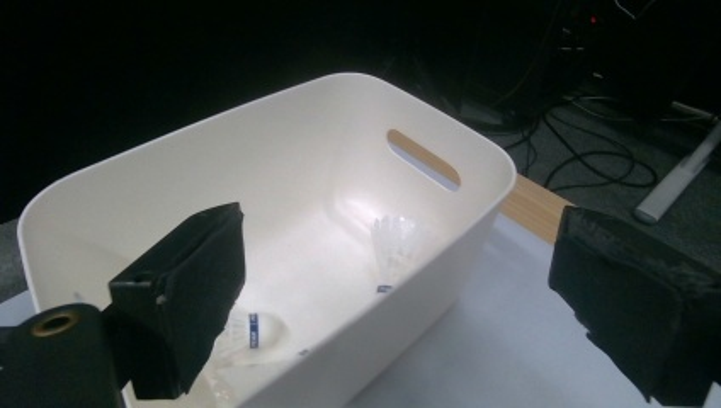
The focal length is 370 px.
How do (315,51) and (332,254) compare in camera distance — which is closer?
(332,254)

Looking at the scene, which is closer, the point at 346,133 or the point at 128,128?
the point at 346,133

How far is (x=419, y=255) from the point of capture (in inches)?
12.66

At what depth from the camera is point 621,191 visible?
4.344ft

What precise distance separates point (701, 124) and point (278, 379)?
6.692 ft

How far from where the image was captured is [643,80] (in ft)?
4.355

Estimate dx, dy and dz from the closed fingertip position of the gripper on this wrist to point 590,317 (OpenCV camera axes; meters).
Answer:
(0.040, 0.018, -0.035)

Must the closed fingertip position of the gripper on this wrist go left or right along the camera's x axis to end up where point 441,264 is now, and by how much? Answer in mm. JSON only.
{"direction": "right", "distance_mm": 35}

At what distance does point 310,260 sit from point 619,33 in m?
1.624

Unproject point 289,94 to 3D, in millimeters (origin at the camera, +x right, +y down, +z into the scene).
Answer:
(-55, -86, 292)

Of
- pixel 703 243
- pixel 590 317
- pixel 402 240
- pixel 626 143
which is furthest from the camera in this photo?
pixel 626 143

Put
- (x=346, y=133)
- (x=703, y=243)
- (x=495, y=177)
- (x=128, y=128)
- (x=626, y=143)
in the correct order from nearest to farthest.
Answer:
1. (x=495, y=177)
2. (x=346, y=133)
3. (x=128, y=128)
4. (x=703, y=243)
5. (x=626, y=143)

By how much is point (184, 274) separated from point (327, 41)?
51.36 inches

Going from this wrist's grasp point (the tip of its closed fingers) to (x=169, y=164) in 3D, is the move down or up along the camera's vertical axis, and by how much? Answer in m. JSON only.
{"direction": "up", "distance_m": 0.034}

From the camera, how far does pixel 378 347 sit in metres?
0.220

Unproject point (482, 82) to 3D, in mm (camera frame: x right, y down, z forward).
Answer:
(480, -474, 1449)

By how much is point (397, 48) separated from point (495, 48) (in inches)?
14.16

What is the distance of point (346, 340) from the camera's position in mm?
169

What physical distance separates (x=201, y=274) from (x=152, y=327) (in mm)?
13

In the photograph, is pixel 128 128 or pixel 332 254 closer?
pixel 332 254

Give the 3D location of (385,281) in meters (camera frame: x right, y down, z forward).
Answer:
(0.023, 0.070, 0.332)

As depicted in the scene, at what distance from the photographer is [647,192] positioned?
131.0 centimetres

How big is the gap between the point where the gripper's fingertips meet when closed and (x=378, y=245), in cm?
22.2

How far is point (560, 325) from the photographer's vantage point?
313mm

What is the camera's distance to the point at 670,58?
3.984ft

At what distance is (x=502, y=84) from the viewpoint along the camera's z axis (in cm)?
139.8

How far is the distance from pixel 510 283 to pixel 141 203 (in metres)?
0.314
